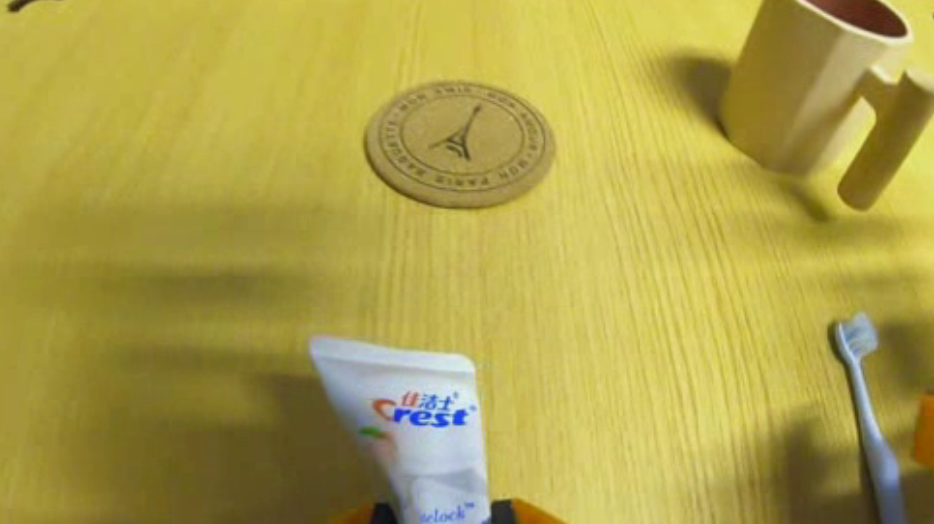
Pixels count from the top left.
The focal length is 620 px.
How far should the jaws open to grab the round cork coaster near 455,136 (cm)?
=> About 9.3 centimetres
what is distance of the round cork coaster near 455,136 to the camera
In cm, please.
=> About 30.3 centimetres
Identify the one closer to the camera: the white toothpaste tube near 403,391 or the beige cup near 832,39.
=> The white toothpaste tube
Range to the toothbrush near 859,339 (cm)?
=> About 23.3 centimetres
